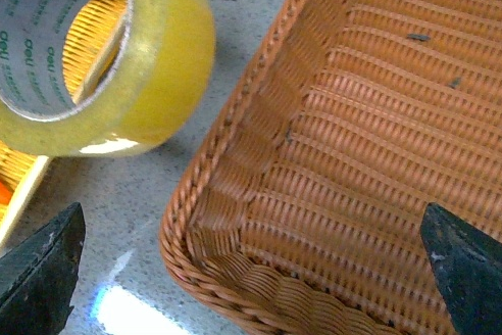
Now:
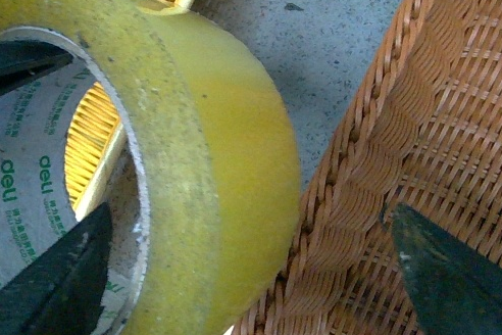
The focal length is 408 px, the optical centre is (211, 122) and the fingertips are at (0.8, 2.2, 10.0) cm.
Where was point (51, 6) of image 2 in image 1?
out of view
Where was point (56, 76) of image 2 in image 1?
out of view
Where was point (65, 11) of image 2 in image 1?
out of view
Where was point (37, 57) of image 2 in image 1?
out of view
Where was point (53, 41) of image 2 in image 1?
out of view
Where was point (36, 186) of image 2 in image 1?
[44, 64]
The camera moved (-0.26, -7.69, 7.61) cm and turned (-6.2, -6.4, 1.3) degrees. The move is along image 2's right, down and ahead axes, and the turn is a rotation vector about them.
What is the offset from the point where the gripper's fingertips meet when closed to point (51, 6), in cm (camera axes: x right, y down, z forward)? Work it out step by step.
Match in image 1: out of view, so can't triangulate
Estimated depth ≈ 9.1 cm
Right of the camera = (x − centre x) × depth ÷ focal length = (51 − 211) × 9.1 ÷ 408 = -3.6 cm
Down from the camera = (y − centre y) × depth ÷ focal length = (6 − 122) × 9.1 ÷ 408 = -2.6 cm
From the fingertips = (right, down, depth) − fingertips = (-3.6, -2.6, 9.1) − (0.8, 2.2, 10.0) = (-4.4, -4.8, -0.9) cm
Would closing now pinch that exact spot? no
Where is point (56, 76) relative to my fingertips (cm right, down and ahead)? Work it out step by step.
Match in image 1: out of view, so can't triangulate
Estimated depth ≈ 13.3 cm
Right of the camera = (x − centre x) × depth ÷ focal length = (56 − 211) × 13.3 ÷ 408 = -5.1 cm
Down from the camera = (y − centre y) × depth ÷ focal length = (76 − 122) × 13.3 ÷ 408 = -1.5 cm
From the fingertips = (right, down, depth) − fingertips = (-5.1, -1.5, 13.3) − (0.8, 2.2, 10.0) = (-5.9, -3.7, 3.3) cm
Would closing now pinch that exact spot? no
